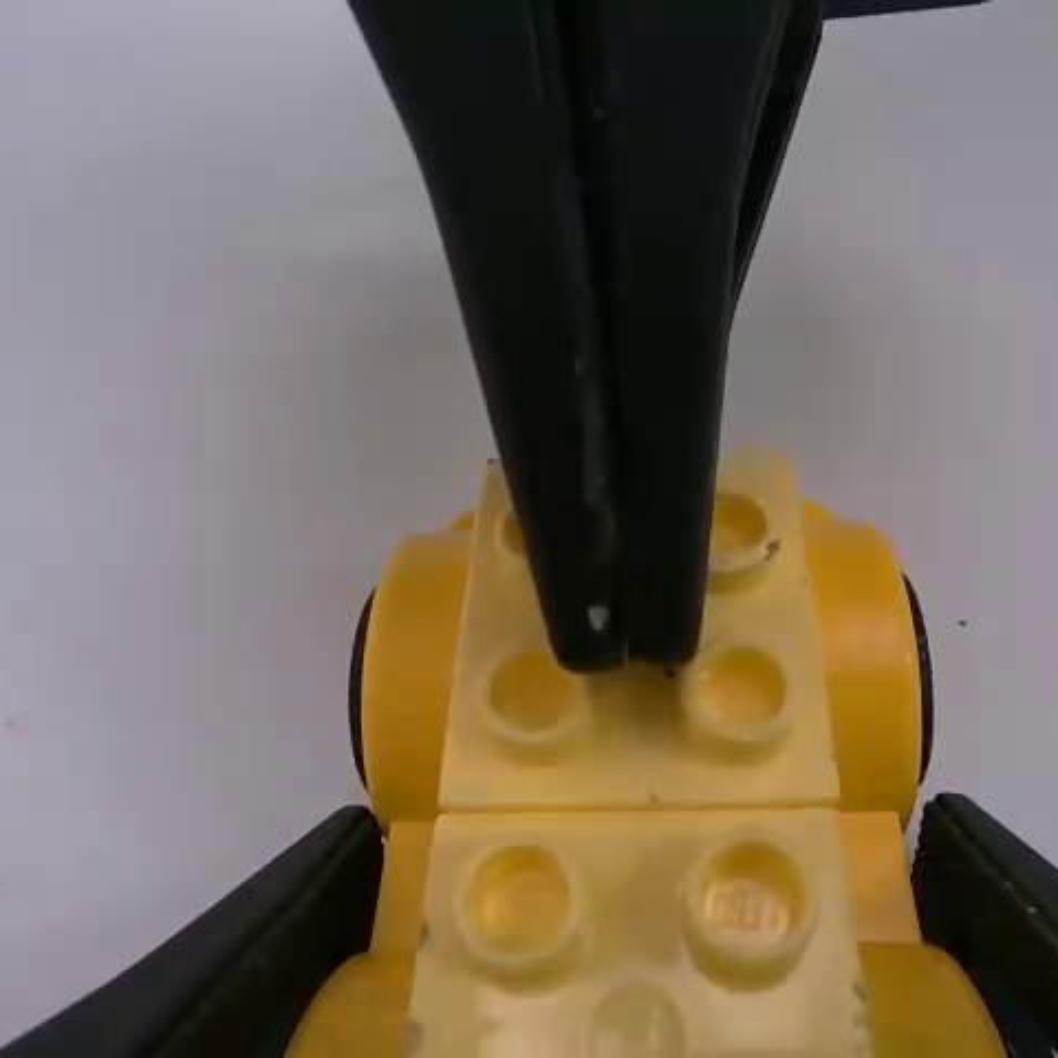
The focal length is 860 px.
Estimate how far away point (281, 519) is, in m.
0.135
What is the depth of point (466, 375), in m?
0.153
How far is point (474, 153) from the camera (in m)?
0.051
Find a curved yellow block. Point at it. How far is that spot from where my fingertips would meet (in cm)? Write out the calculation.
Where the fingertips would meet: at (651, 850), depth ≈ 9.5 cm
Curved yellow block: at (856, 574), depth ≈ 8.5 cm
Ahead = object depth - fingertip depth = 8.5 - 9.5 = -1.0 cm
Right of the fingertips ≈ 2.0 cm
Down from the fingertips ≈ -3.1 cm
Distance = √(ahead² + right² + down²) = √((-1.0)² + 2.0² + (-3.1)²) = 3.8 cm
